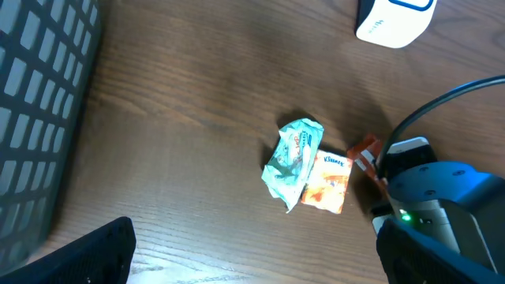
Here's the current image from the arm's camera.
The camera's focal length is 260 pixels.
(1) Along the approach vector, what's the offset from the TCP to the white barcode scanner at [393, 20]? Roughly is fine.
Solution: Estimated 12 in.
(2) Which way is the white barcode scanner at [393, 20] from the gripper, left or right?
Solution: Right.
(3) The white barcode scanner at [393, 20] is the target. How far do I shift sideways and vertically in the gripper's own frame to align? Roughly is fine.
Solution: It's 7 in right and 3 in up in the gripper's frame.
